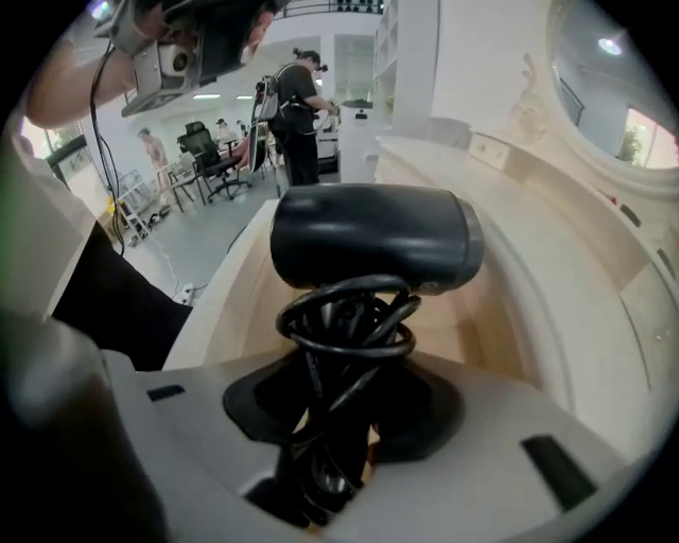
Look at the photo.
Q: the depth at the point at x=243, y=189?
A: ~201.6 cm.
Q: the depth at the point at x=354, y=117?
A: ~193.3 cm.
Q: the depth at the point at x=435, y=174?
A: ~20.6 cm.
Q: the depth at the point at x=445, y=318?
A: ~18.1 cm.
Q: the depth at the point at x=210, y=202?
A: ~186.9 cm.
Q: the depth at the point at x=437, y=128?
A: ~65.3 cm.
